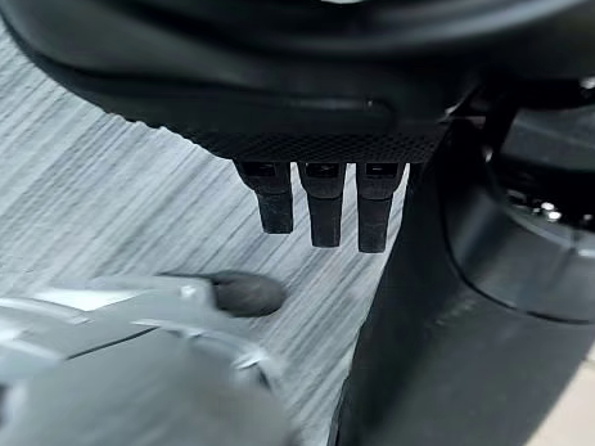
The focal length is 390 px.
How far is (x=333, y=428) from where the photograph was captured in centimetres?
9.6

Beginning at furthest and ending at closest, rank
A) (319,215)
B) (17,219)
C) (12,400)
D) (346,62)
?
(17,219)
(12,400)
(319,215)
(346,62)

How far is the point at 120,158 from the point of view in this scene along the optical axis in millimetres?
579

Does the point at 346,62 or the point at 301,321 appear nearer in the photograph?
the point at 346,62

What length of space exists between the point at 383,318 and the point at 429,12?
0.167 feet

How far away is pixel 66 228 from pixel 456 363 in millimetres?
608

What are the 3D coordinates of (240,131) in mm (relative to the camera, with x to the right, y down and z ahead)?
(-9, -15, 68)

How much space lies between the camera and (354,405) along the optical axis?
8.2 centimetres

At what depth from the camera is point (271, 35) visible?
0.047m

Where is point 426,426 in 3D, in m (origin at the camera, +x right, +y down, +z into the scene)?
(0.024, 0.039, 0.071)

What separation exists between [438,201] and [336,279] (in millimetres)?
566

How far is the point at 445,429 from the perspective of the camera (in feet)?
0.230

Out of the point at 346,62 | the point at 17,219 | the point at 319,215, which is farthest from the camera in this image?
the point at 17,219

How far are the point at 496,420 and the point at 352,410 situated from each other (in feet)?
0.097

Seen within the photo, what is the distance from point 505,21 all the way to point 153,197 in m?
0.586

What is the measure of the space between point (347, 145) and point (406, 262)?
0.096ft

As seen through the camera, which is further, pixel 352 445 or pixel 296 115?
pixel 352 445

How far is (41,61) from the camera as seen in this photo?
0.063 m

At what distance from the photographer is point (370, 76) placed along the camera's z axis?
0.165ft

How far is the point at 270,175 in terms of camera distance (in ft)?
0.431

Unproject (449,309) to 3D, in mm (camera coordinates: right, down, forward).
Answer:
(24, 14, 58)

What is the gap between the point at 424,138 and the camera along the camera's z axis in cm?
7.0

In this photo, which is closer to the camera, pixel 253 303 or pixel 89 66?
pixel 89 66
